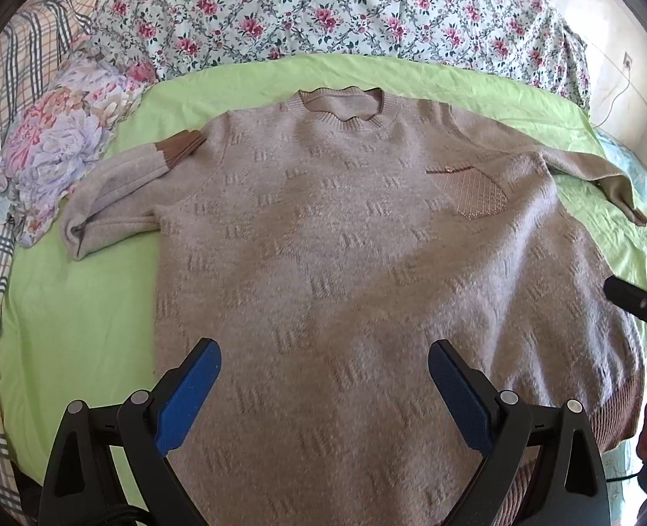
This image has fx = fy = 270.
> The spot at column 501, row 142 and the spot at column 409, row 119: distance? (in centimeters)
Straight line: 15.3 cm.
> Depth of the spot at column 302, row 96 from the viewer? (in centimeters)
That's 35.9 cm.
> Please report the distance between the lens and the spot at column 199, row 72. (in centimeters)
Estimated at 40.7 cm.
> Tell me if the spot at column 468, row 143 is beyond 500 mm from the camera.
no
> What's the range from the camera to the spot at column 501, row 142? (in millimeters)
Estimated at 321 mm.
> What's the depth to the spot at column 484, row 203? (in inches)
It's roughly 10.3 in from the lens.
